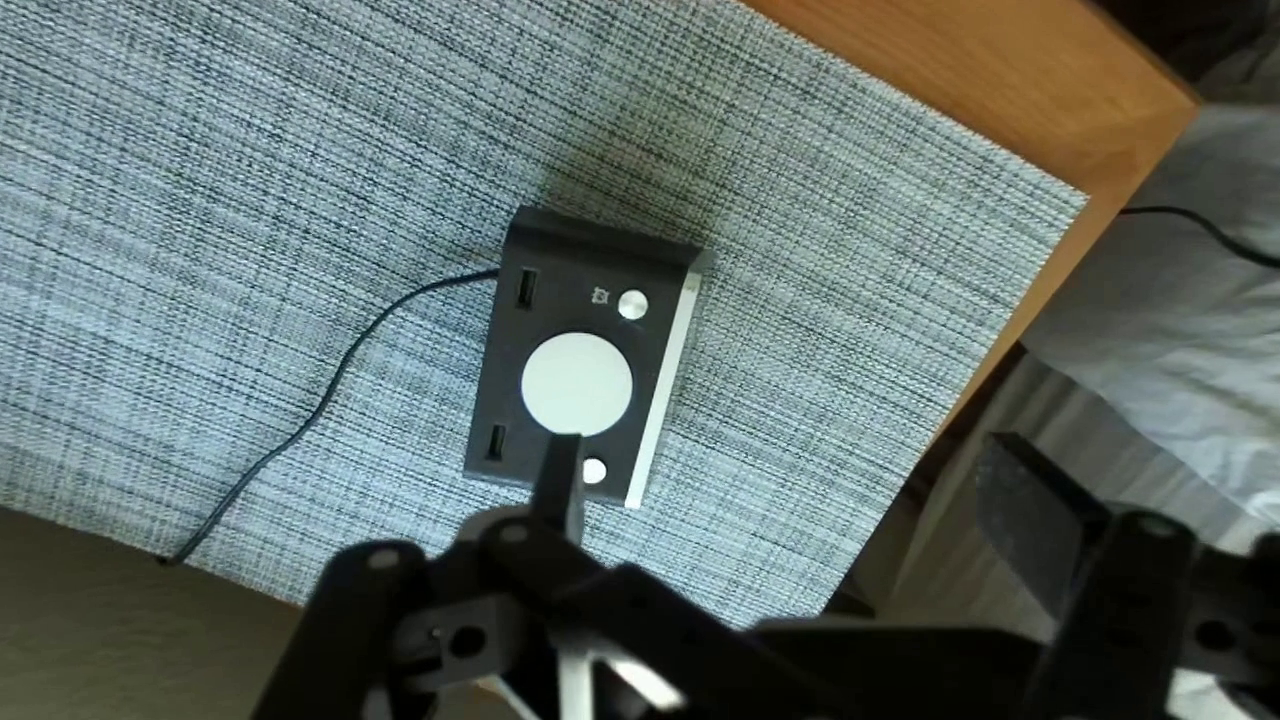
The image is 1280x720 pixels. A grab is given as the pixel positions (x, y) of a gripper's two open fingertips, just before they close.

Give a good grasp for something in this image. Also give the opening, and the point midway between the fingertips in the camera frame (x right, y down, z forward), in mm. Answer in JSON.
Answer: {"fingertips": [[463, 331], [689, 382]], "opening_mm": 90, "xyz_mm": [-26, -3, 286]}

